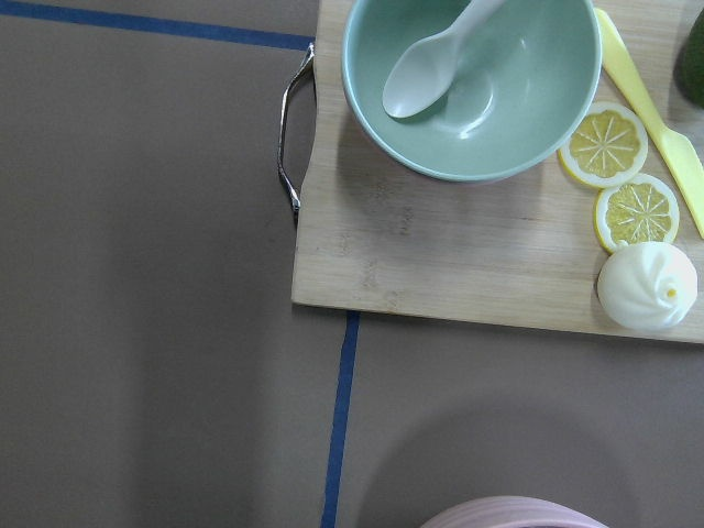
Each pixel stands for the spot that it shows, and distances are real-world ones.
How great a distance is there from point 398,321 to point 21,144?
0.932 ft

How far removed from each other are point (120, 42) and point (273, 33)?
0.104m

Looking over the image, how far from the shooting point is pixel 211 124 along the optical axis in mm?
348

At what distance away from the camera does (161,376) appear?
348mm

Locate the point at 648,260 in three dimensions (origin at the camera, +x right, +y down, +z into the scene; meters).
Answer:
(0.185, -0.001, 0.318)

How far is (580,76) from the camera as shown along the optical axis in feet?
0.904

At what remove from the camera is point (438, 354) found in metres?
0.351

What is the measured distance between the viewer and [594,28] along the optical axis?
268 mm

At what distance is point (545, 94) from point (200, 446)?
316mm

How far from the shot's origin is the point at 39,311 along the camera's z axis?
34.6 cm

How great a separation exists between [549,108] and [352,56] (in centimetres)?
11.5

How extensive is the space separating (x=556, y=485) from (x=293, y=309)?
220 mm

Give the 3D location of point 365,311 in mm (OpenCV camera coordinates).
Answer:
(8, 34, 349)

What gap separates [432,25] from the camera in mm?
309

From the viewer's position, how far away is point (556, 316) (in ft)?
1.137

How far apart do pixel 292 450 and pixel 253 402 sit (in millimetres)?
43

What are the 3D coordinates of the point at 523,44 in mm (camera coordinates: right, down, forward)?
(101, -130, 304)

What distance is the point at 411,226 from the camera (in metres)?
0.341
